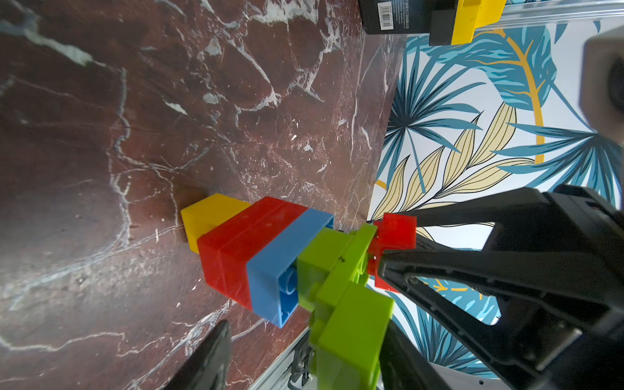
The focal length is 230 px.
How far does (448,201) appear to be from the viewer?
2.233ft

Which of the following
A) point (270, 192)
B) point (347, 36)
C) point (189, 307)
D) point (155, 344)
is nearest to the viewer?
point (155, 344)

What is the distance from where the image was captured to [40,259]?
0.10 meters

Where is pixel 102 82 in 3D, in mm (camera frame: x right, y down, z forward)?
(-104, -52, 113)

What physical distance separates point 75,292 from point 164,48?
136 mm

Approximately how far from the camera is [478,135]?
25.65 inches

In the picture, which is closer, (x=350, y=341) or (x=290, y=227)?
(x=350, y=341)

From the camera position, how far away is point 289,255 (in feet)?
0.38

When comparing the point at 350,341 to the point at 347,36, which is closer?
the point at 350,341

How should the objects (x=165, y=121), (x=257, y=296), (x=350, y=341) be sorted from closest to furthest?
(x=350, y=341) < (x=257, y=296) < (x=165, y=121)

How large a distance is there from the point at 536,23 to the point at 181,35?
835mm

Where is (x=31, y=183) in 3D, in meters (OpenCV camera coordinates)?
(-0.123, -0.005, 0.098)

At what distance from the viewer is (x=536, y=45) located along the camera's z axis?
1.971ft

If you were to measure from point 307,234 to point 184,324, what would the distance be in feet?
0.47

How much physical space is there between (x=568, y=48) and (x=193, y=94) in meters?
0.84

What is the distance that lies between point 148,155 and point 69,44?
0.06 meters

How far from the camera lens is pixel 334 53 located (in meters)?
0.32

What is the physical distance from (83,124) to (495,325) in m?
0.22

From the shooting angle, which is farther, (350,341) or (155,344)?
(155,344)

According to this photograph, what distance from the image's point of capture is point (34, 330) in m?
0.11

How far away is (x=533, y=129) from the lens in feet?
1.97

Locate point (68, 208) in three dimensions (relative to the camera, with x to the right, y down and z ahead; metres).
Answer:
(-0.120, 0.006, 0.111)

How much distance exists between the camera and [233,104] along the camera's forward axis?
0.19 m
